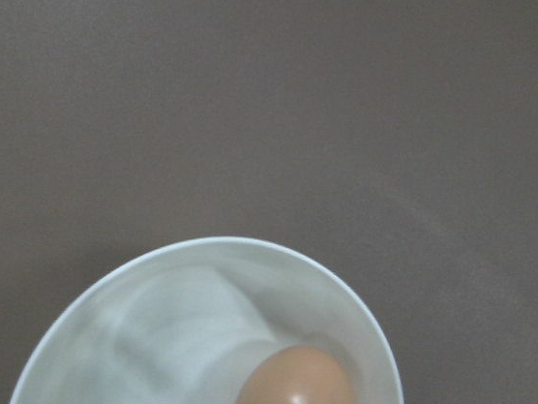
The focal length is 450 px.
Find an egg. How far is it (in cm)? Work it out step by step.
Location: (293, 398)
Edge pixels: (239, 392), (357, 392)
Apparent size = 357 − 239 = 118 px
True size ≈ 4.0 cm
Distance from the camera = focal length × true size ÷ apparent size = 450 × 4.0 ÷ 118 = 15.3 cm
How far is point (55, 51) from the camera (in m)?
0.173
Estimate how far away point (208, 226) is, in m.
0.179
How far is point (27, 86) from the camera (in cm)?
17.0
